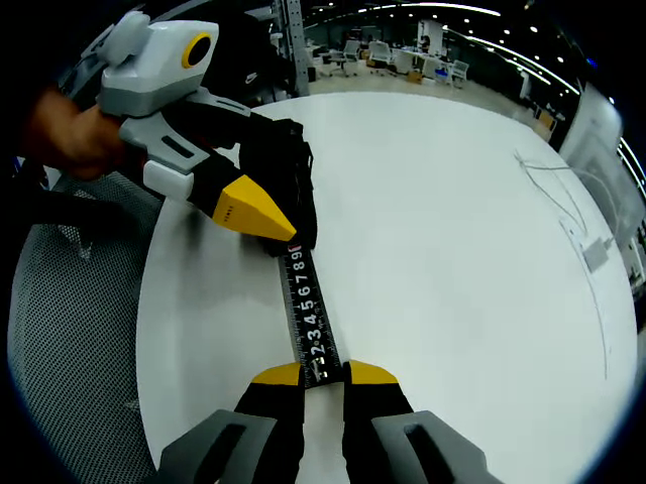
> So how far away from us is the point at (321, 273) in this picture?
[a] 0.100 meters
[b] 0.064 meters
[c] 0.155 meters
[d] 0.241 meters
[c]
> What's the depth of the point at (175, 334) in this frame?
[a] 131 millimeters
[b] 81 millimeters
[a]
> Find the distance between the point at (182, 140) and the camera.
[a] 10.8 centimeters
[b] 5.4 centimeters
[a]
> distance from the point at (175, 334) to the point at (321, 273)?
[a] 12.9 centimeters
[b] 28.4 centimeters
[a]
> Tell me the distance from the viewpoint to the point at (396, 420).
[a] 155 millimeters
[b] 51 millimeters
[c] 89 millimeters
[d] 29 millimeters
[b]
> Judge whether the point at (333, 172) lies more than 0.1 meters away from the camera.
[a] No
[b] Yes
[b]
